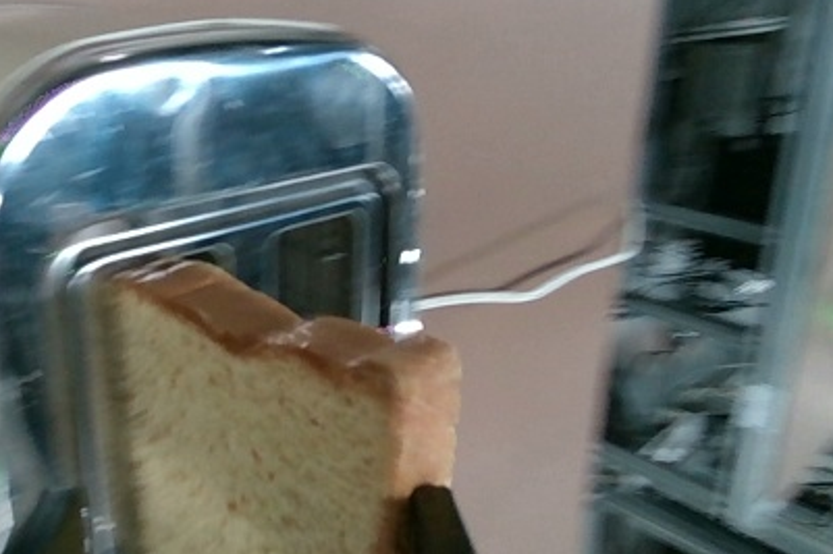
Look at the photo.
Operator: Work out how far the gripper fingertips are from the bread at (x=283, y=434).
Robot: Approximately 0.8 inches.
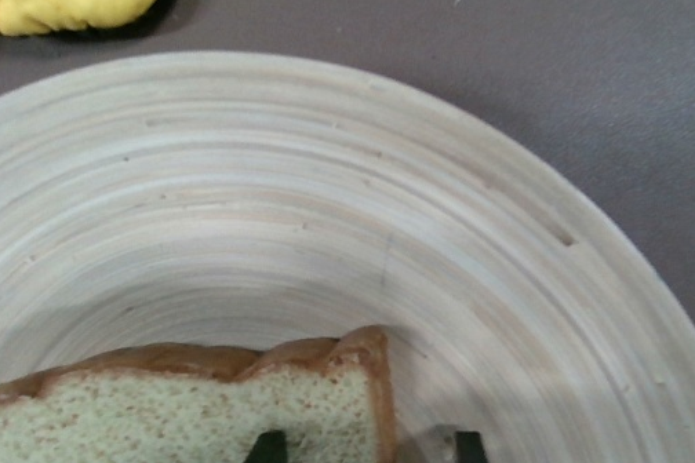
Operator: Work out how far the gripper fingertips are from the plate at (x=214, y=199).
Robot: Approximately 3.6 inches.
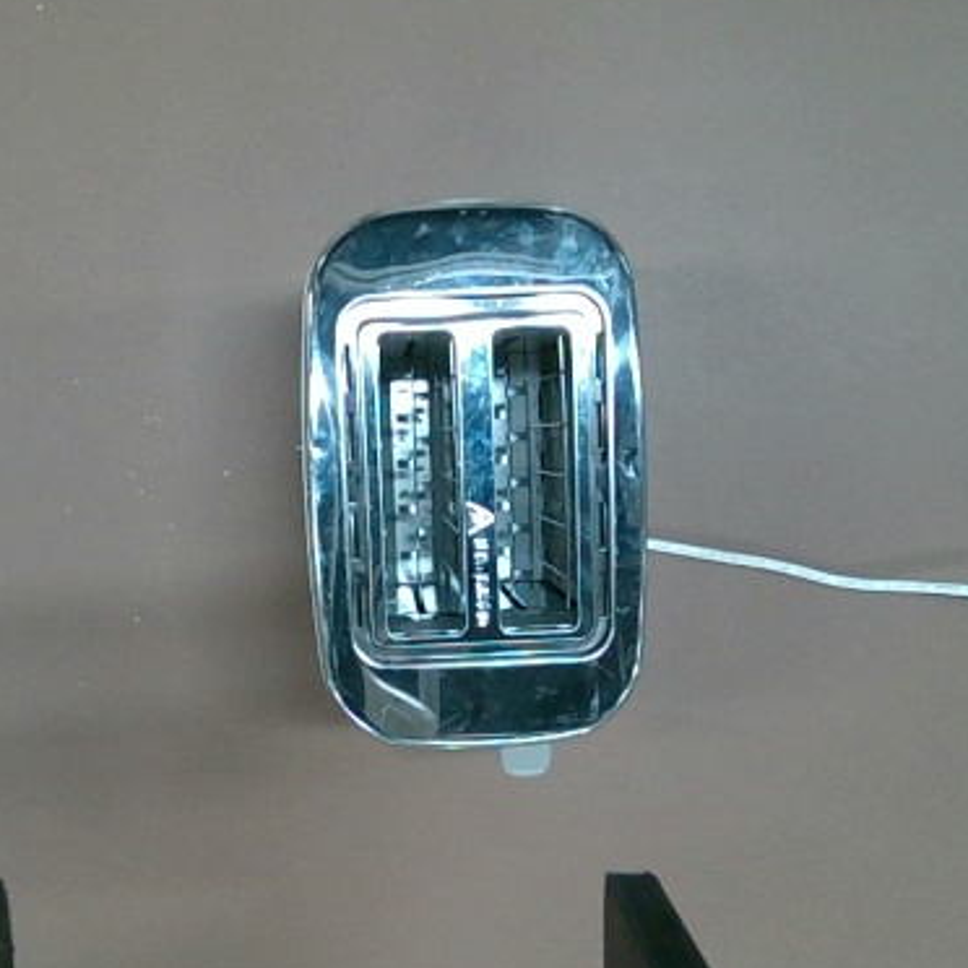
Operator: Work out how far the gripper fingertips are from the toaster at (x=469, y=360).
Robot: Approximately 12.6 inches.
